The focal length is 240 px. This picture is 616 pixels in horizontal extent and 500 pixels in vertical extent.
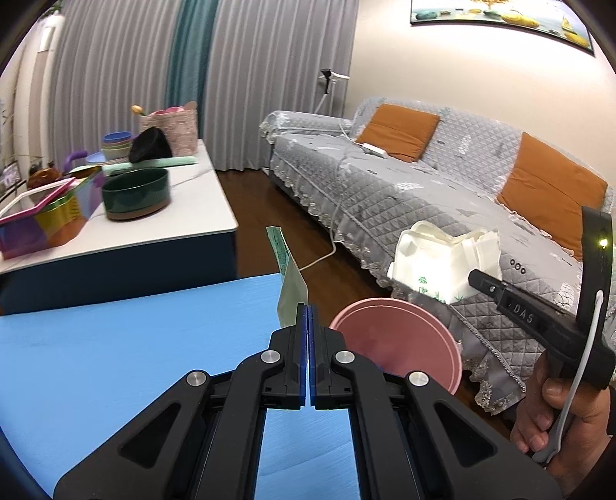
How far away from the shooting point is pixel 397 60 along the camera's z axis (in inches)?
52.40

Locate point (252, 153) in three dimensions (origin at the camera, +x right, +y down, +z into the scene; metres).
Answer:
(-0.519, -0.908, 2.043)

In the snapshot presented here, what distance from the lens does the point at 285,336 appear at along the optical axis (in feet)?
0.305

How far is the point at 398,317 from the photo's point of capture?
0.448 metres

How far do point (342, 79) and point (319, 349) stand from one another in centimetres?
234.9

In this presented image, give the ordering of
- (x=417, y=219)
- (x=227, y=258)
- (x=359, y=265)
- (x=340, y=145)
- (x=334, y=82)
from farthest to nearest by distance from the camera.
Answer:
(x=334, y=82) > (x=340, y=145) > (x=359, y=265) > (x=417, y=219) > (x=227, y=258)

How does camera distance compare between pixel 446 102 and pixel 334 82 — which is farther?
pixel 334 82

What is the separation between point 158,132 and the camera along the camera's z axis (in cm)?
54.1

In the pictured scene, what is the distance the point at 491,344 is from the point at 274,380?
0.641 metres

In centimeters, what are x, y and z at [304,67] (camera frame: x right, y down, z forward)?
(-3.7, -173.1, 174.1)

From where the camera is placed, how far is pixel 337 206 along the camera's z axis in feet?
3.258

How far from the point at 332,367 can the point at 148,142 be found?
75.6cm

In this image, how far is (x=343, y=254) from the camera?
1.093 meters

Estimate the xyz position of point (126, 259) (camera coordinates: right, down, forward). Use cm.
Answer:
(-26.4, 1.3, 27.1)

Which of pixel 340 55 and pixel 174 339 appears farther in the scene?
pixel 340 55

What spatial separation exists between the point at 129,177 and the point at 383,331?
0.623 m

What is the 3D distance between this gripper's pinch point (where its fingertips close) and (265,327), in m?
0.208

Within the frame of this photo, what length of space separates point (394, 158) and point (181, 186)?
1.158 meters

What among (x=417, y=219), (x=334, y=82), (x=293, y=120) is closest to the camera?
(x=417, y=219)

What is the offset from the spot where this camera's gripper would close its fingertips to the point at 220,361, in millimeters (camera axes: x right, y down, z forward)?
(-110, 103, 127)

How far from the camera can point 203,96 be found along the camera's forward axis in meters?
1.528

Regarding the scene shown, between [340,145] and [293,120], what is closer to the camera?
[340,145]

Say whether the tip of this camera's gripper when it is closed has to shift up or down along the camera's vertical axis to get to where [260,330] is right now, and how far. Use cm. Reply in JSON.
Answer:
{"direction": "down", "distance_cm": 7.5}

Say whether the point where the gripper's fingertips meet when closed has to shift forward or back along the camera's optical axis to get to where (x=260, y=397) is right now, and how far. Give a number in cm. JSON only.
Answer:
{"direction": "back", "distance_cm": 7.0}

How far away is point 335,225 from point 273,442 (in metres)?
0.913

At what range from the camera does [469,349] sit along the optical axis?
1.627 ft

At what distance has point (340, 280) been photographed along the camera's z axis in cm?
92.8
